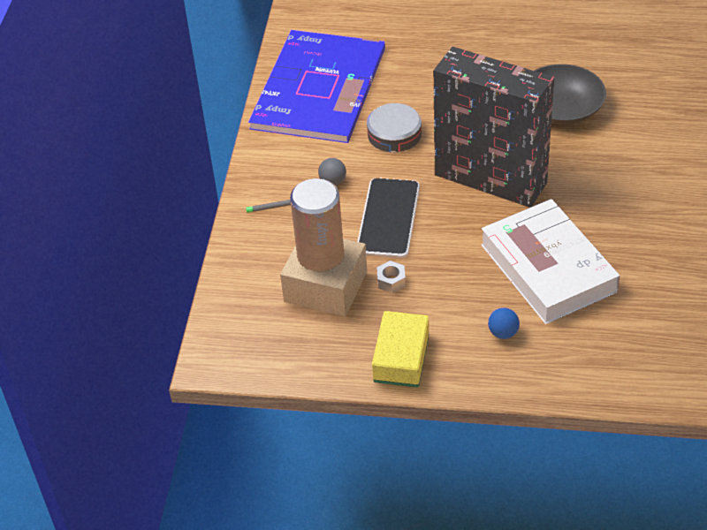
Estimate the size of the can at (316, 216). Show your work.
Actual span ≈ 13.2 cm
Endpoints: (312, 179), (323, 271)
Apparent span = √((323 − 312)² + (271 − 179)²) = 93 px
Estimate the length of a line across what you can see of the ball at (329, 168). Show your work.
Actual span ≈ 4.1 cm
Endpoints: (320, 164), (345, 175)
Apparent span = √((345 − 320)² + (175 − 164)²) = 27 px
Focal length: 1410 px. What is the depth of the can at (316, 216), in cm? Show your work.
Distance from the camera = focal length × actual span / apparent span = 1410 × 13.2 / 93 = 200.1 cm
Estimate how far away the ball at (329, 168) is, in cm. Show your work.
Distance from the camera = focal length × actual span / apparent span = 1410 × 4.1 / 27 = 214.1 cm
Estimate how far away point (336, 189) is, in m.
1.88
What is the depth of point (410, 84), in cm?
229.8
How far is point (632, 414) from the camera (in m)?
1.83
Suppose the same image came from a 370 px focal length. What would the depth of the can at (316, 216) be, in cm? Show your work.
Distance from the camera = focal length × actual span / apparent span = 370 × 13.2 / 93 = 52.5 cm
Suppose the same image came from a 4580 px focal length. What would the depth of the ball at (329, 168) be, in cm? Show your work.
Distance from the camera = focal length × actual span / apparent span = 4580 × 4.1 / 27 = 695.5 cm
